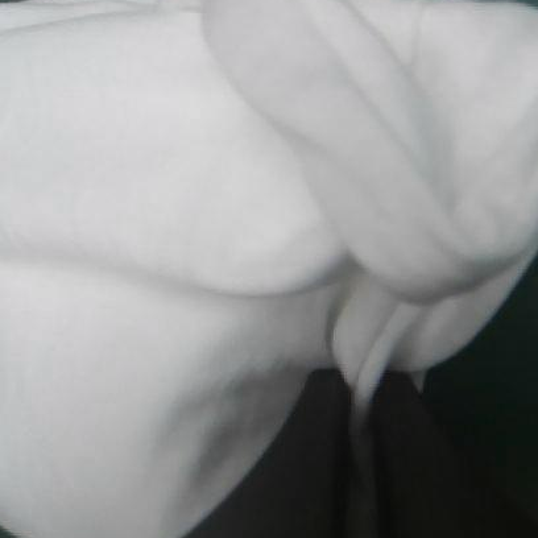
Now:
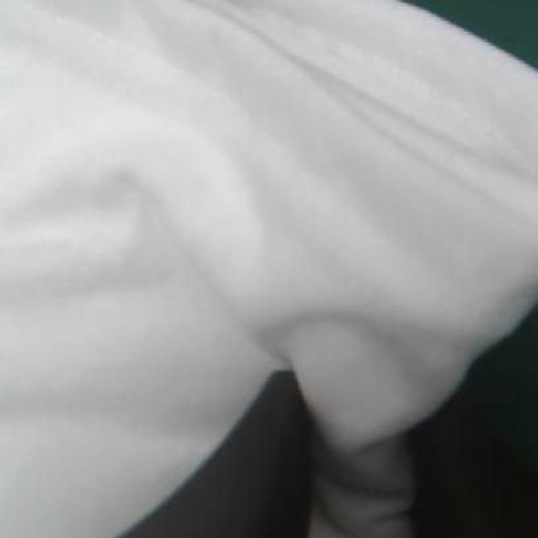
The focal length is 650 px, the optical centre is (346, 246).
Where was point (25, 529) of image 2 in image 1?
out of view
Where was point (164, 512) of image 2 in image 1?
on the gripper
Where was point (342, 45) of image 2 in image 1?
out of view
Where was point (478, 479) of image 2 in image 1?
on the gripper
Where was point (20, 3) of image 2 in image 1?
out of view
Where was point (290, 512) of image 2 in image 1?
on the gripper
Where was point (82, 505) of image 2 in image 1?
out of view
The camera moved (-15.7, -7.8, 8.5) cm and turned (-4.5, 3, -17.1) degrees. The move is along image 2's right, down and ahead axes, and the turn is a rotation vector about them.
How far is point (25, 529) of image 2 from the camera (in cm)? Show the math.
In image 1: out of view, so can't triangulate
Depth ≈ 12.6 cm
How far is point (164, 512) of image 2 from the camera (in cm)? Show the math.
In image 1: it moves with the camera, so can't triangulate
Depth ≈ 7.6 cm
